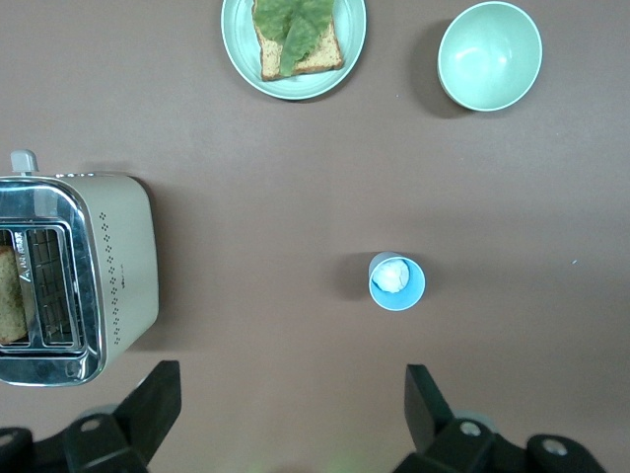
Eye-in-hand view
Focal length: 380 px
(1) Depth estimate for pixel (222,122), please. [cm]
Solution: Its depth is about 57 cm.
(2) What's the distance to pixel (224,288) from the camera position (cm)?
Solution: 62 cm from the camera.
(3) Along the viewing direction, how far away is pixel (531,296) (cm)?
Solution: I'd say 61 cm.
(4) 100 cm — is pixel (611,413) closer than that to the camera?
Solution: Yes.
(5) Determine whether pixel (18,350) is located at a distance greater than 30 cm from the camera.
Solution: Yes.
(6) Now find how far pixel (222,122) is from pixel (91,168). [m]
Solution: I get 0.22 m.
